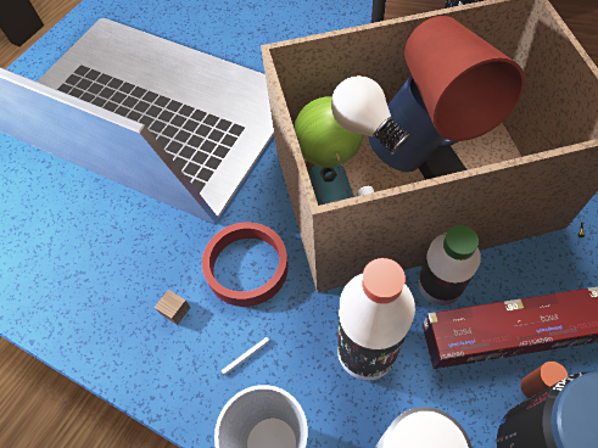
**How far is the jar at 590,441 from the laptop at 141,87?**
roughly 64 cm

**How far is the block at 172,307 from the bottle at 374,319?**
roughly 24 cm

**How far is the spot at 406,52 from the spot at 546,323?**
roughly 30 cm

**How far is the spot at 111,408 from the spot at 441,51?**
roughly 102 cm

**How far is the spot at 520,54 from the spot at 363,16?**
roughly 27 cm

